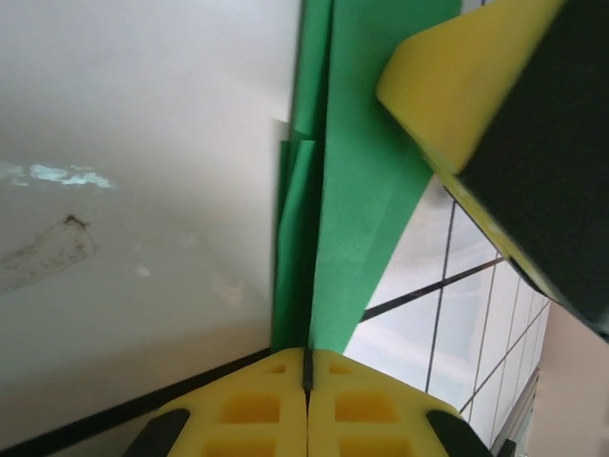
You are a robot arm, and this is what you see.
Input: What distance along the pointing axis separates the jaws from the folded paper near (x=352, y=190), in mm? Return JSON.
Output: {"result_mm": 26}
Input: Relative to the gripper's current aim, how far over and up or down is the folded paper near (x=352, y=190), in mm? Return JSON. Use signs: + is right and up.
Output: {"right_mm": 12, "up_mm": 37}
